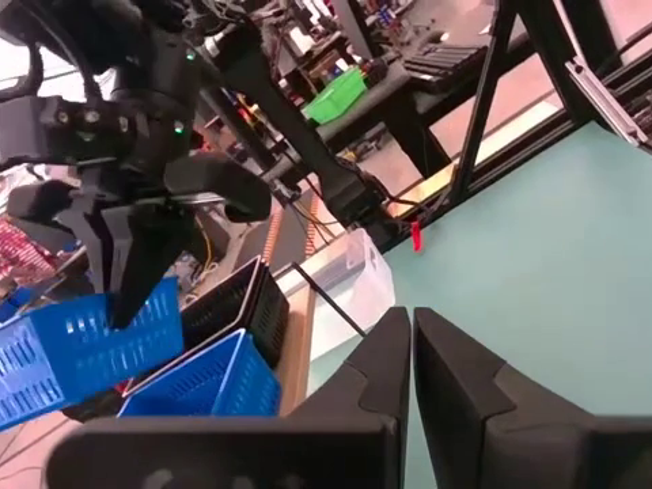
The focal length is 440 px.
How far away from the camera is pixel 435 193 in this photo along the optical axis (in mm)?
740

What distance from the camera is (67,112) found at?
24.6 cm

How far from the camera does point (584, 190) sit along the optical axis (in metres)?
0.524

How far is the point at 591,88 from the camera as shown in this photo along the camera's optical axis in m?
0.562

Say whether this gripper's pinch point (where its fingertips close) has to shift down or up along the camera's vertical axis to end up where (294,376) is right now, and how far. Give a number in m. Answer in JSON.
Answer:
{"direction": "down", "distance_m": 0.097}

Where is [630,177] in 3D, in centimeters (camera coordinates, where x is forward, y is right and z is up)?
(48.7, 36.3, 8.0)

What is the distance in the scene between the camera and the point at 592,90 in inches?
22.07

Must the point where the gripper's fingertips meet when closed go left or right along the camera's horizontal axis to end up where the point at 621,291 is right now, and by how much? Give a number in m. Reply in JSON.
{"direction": "right", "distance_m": 0.262}

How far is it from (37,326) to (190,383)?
172mm

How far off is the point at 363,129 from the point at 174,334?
0.842 m

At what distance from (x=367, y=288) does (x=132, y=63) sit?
0.410m

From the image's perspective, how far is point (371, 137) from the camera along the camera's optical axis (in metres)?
1.114

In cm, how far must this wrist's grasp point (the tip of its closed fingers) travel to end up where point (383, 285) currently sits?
52.9

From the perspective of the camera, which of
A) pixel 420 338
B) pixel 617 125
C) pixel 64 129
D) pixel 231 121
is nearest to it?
pixel 420 338

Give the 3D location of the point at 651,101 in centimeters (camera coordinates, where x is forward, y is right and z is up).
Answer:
(60.7, 48.5, 21.5)

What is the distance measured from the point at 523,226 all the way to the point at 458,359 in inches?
21.32

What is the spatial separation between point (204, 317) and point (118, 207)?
0.244 metres

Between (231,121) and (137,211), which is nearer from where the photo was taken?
(137,211)

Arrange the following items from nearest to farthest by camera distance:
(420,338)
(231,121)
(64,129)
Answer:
(420,338) < (64,129) < (231,121)

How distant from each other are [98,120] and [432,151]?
3.107 ft

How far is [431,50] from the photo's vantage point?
1221mm

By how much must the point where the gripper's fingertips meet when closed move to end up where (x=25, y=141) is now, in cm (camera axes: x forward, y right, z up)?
(14.4, -18.2, 7.5)

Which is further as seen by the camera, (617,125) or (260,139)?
(260,139)

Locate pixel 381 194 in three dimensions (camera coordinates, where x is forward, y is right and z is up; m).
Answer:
(0.712, 0.091, 0.081)

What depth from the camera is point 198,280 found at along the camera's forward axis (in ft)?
14.626

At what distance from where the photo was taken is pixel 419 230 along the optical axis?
2.296 feet
